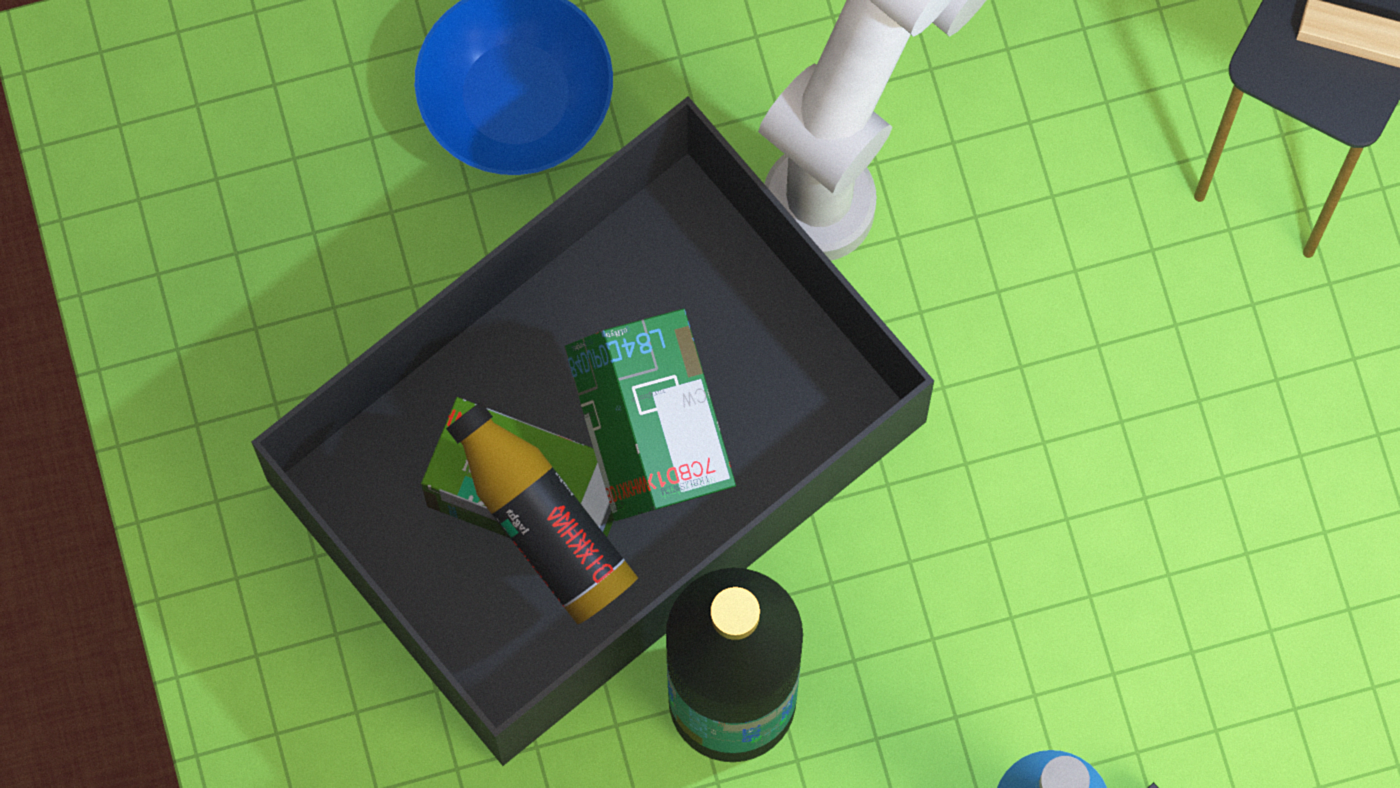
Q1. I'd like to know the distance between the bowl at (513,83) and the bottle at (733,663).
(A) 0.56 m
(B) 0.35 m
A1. A

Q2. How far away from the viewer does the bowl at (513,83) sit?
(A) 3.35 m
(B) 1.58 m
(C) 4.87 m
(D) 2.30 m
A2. A

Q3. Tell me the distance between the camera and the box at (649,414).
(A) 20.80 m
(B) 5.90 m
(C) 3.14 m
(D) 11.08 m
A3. C

